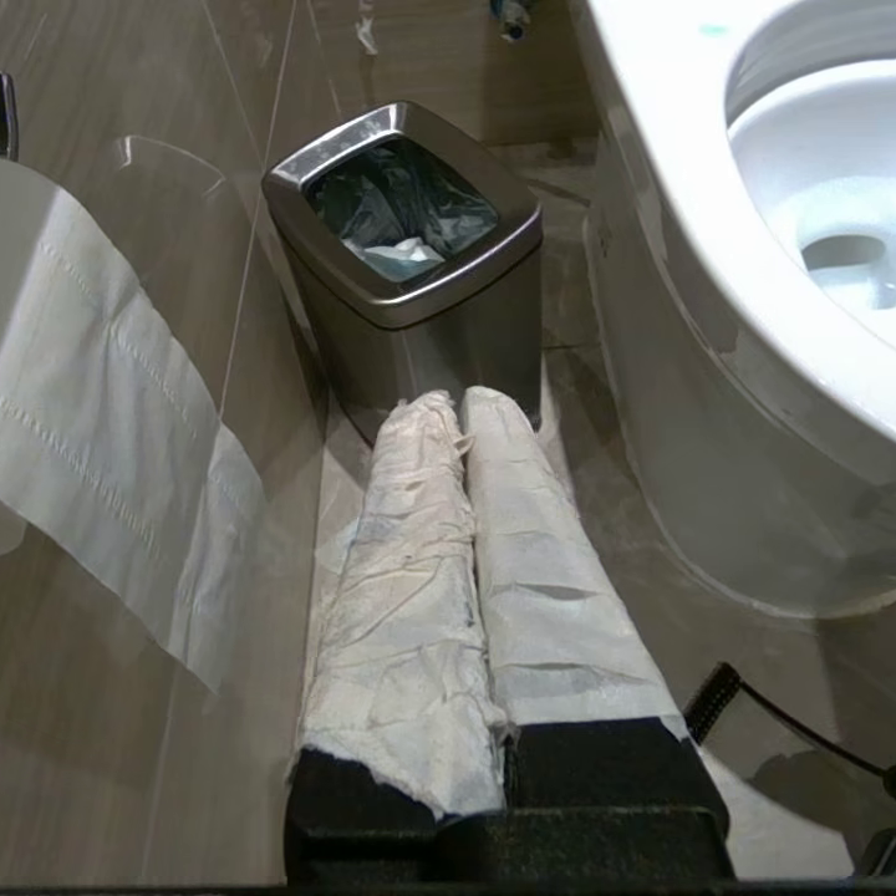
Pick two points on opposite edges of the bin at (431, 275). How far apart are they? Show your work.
True span ~ 21.8 cm
Edges: (309, 319), (541, 237)
Apparent span = sqrt((541 - 309)**2 + (319 - 237)**2) = 246 px
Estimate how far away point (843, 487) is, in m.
0.446
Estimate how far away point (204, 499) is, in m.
0.336
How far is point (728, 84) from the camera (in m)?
0.515
